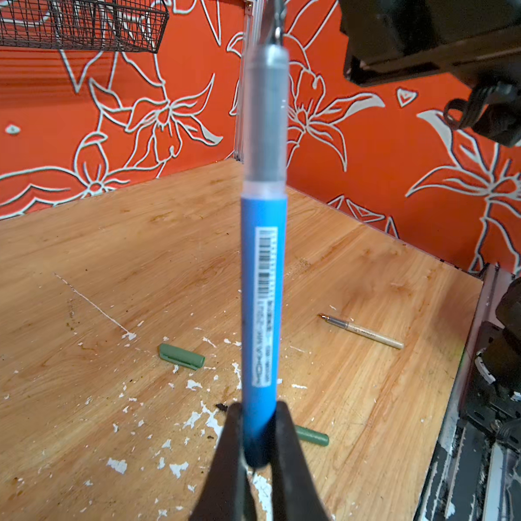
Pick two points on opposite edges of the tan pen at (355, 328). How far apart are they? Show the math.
Actual span: about 12.5 cm
Edge pixels: (319, 315), (403, 346)
Span in pixels = sqrt((403 - 319)^2 + (346 - 315)^2) = 90 px
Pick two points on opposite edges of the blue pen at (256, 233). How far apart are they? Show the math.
Actual span: about 1.1 cm
Edge pixels: (241, 233), (284, 234)
Span in pixels = sqrt((284 - 241)^2 + (234 - 233)^2) = 43 px
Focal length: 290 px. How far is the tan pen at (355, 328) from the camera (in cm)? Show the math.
Depth = focal length * actual span / span in pixels = 290 * 12.5 / 90 = 40.3 cm
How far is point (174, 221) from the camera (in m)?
0.600
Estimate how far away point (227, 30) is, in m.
0.751
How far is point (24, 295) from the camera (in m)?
0.409
